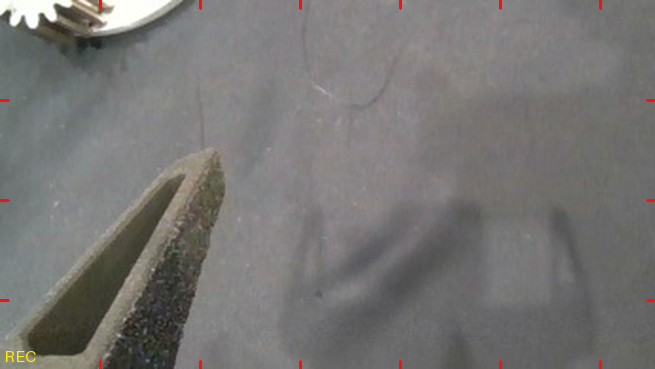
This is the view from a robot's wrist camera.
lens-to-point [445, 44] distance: 26.7 cm
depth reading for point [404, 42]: 27.0 cm
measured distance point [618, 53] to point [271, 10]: 15.4 cm
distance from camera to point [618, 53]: 25.3 cm
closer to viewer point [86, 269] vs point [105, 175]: point [86, 269]
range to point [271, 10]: 28.1 cm
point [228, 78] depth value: 28.3 cm
